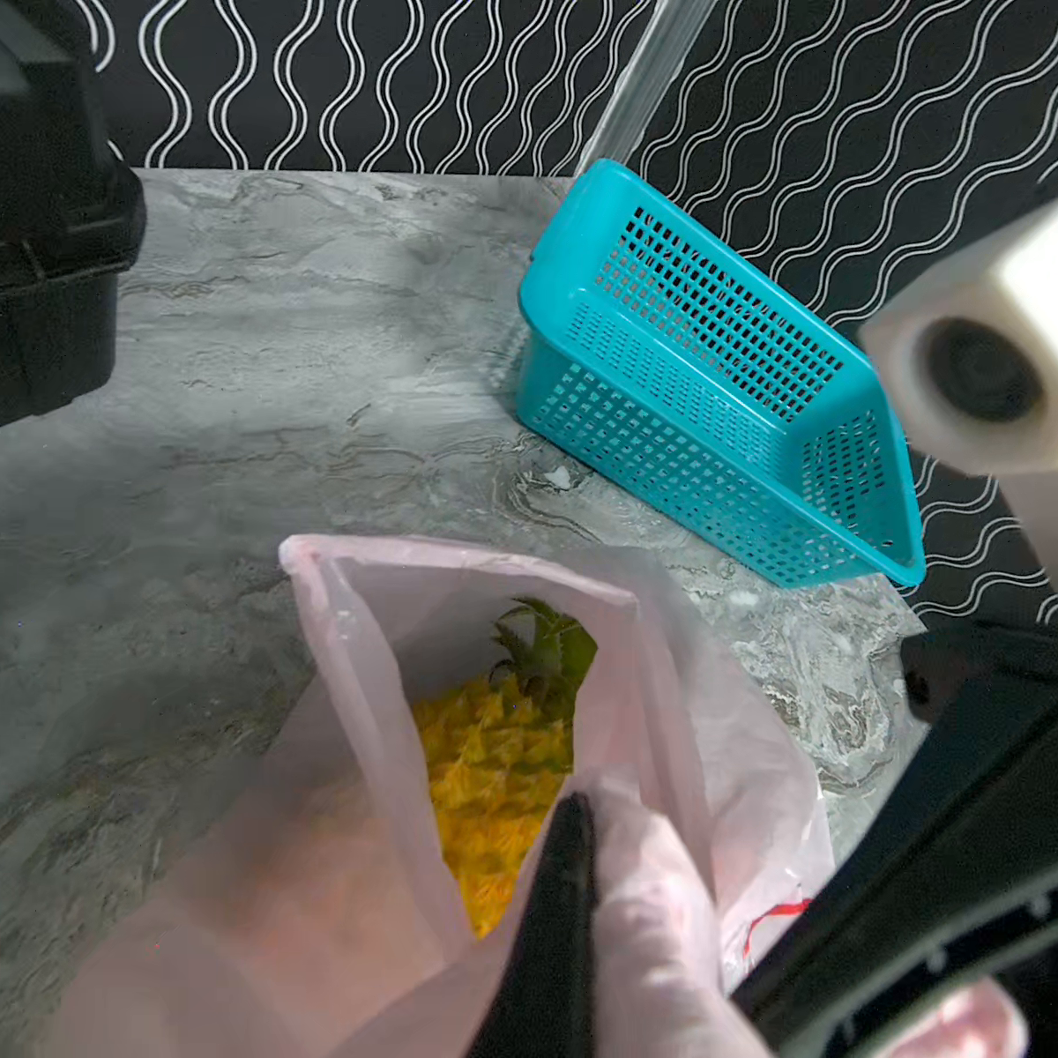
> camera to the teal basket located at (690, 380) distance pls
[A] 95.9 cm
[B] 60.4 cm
B
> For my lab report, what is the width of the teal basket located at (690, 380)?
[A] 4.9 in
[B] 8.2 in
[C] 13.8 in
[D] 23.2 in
C
